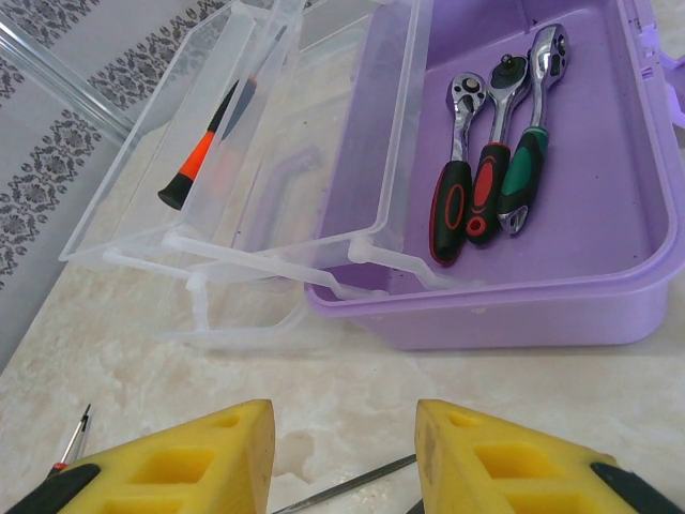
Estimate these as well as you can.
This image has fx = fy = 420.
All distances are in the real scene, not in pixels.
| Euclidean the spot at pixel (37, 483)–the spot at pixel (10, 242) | 409 millimetres |
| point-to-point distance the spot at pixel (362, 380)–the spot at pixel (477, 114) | 199 millimetres |
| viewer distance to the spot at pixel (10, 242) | 628 millimetres |
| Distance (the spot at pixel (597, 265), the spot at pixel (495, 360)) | 68 millimetres |
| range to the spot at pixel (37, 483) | 375 millimetres |
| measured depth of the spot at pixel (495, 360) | 211 millimetres |
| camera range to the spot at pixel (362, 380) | 247 millimetres |
